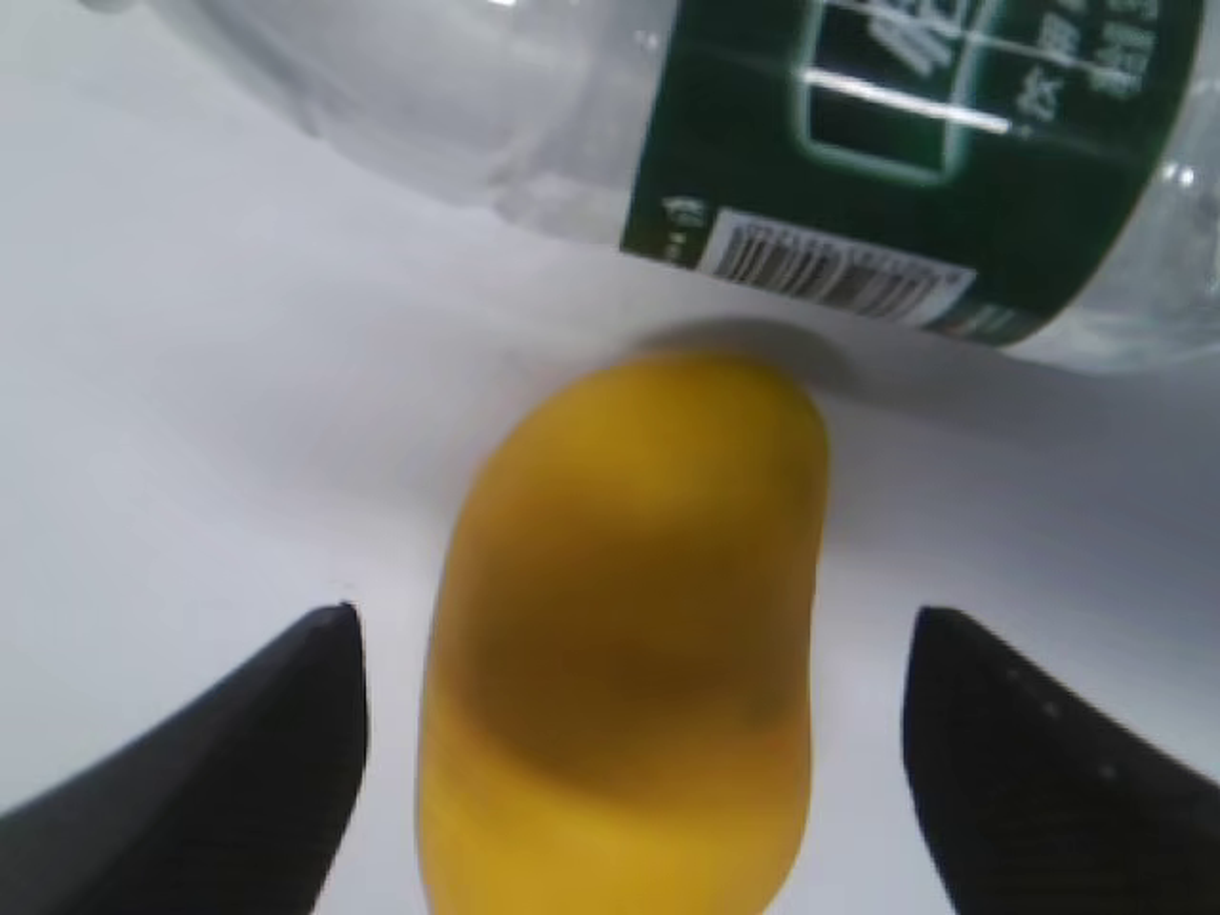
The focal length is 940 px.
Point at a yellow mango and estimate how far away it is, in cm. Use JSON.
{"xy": [616, 753], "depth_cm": 13.2}
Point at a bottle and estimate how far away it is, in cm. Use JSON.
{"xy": [973, 170], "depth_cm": 10.3}
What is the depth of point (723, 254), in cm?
11.7
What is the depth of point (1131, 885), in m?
0.07
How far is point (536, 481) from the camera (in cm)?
13.9
